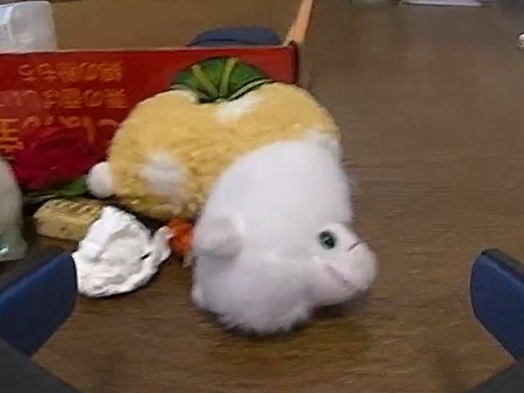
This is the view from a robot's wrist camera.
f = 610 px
(1) To hold on to the crumpled white paper at 116,251 for as long as possible while panning, which way should the camera go, left or right?
Solution: Left.
(2) Suppose you trimmed away the right half of the picture. Would most of the crumpled white paper at 116,251 remain?
Solution: Yes.
